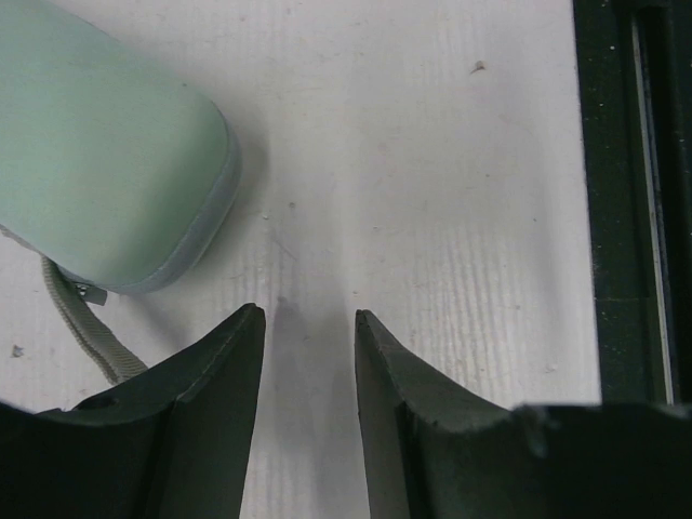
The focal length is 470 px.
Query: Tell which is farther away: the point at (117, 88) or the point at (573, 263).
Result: The point at (573, 263)
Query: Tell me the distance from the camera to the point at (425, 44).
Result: 186 mm
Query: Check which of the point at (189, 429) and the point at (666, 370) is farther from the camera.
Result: The point at (666, 370)
